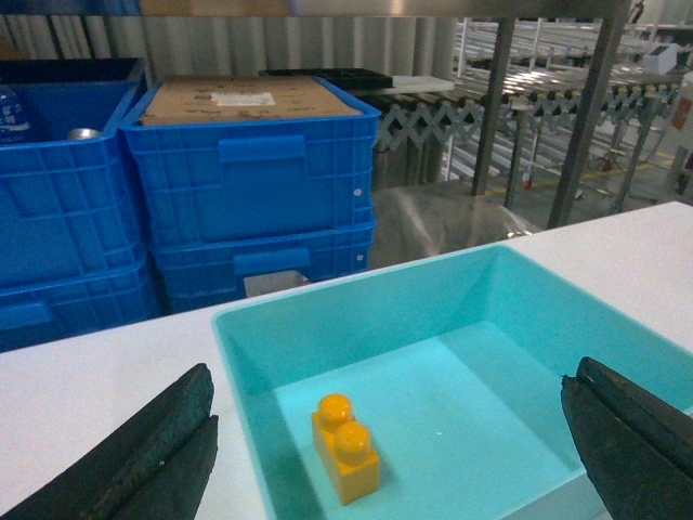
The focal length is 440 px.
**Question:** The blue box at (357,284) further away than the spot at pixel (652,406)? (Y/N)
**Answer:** Y

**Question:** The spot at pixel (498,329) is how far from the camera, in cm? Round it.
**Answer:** 51 centimetres

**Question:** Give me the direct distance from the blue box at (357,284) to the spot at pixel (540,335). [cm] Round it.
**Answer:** 20 centimetres

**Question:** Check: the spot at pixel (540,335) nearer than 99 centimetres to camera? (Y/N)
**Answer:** Y

